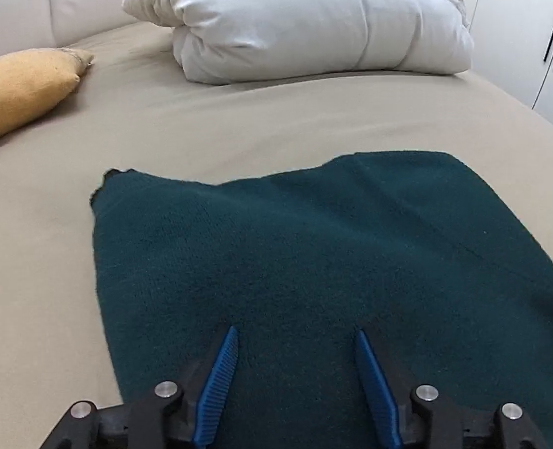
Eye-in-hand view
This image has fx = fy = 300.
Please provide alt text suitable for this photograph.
A robot gripper with blue finger pads is positioned over a dark green cloth on a beige padded surface, with a bundled white item and a yellow cushion behind it.
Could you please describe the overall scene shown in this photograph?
A dark green piece of fabric lies on a beige upholstered surface, with the two blue-padded fingers of a gripper visible in the foreground. Behind the fabric are a bundled white item that resembles bedding and, to the left, a mustard-yellow cushion. A white panelled surface is partly visible in the upper right corner.
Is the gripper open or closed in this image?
The gripper is open, with a clear gap between its two fingers.
Work out how far the spot at pixel (365, 190) is from the camera's viewpoint. Use m. Just the number.
0.199
